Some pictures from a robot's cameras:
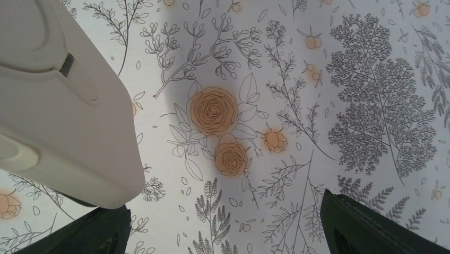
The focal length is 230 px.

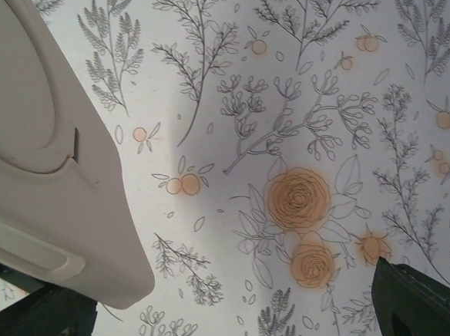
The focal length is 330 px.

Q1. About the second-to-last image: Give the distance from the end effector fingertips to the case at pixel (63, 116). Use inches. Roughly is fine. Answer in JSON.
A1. {"answer_in": 3}

